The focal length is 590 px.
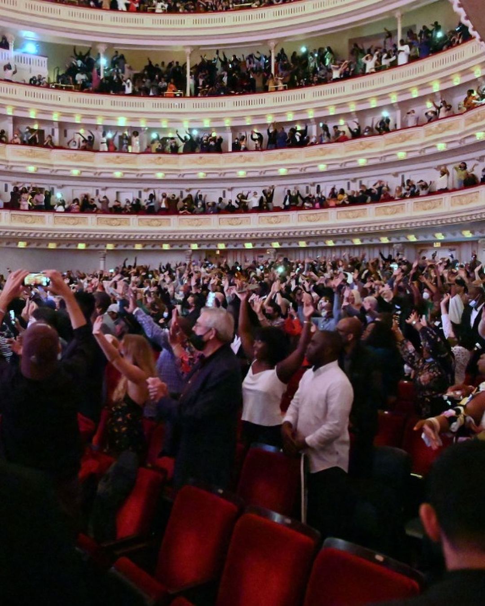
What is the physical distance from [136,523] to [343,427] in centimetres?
114

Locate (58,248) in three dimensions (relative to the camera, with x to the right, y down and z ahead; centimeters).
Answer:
(-707, -211, 2283)

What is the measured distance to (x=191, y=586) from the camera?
241cm

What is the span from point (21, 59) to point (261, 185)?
1101cm

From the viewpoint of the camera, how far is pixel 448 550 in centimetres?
118

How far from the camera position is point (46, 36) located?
23.5 m

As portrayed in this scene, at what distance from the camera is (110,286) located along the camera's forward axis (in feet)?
32.3

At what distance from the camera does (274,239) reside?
22391 mm

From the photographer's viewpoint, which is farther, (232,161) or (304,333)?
(232,161)

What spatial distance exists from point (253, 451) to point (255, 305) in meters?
3.08

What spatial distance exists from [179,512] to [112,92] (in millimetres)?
23696

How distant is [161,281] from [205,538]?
507 inches

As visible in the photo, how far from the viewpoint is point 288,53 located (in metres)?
25.2

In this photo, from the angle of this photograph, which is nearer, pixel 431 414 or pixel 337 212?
pixel 431 414

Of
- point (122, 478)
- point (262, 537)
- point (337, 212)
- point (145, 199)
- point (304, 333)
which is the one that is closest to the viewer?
point (262, 537)

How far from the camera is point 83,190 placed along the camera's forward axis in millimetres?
23766

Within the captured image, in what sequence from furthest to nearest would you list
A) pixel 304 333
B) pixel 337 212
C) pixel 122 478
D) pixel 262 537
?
pixel 337 212 → pixel 304 333 → pixel 122 478 → pixel 262 537

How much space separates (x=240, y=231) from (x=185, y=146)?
467 centimetres

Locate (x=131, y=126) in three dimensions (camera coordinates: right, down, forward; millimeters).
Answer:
(-4595, -7286, 24547)

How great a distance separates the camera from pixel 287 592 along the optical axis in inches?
86.7

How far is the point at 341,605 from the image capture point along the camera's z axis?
6.66 feet

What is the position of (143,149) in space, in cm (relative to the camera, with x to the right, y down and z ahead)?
(-413, -637, 2467)

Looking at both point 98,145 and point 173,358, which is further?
point 98,145
